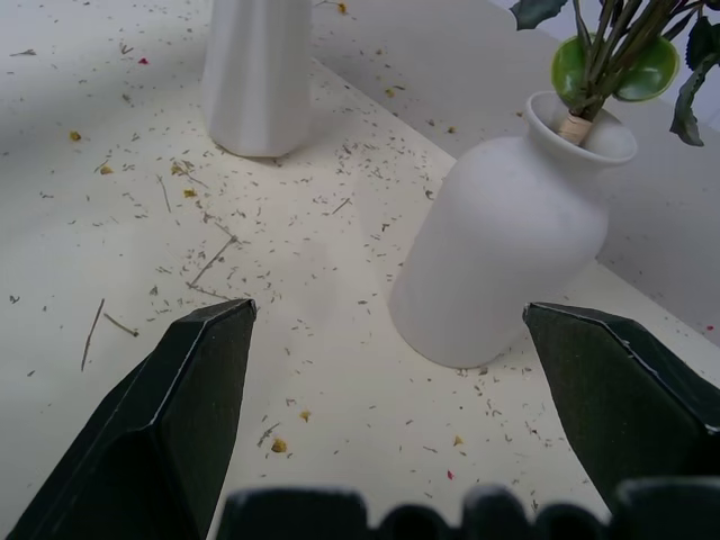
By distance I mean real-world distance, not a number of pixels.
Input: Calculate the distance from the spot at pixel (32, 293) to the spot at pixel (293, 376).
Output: 0.134 m
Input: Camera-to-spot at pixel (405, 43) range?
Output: 0.496 m
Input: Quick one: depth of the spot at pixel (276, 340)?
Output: 0.232 m
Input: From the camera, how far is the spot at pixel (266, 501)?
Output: 0.048 m
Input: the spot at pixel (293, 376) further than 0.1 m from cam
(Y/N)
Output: Y
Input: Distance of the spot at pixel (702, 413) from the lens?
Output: 0.060 m
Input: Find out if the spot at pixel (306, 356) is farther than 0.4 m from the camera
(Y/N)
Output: N
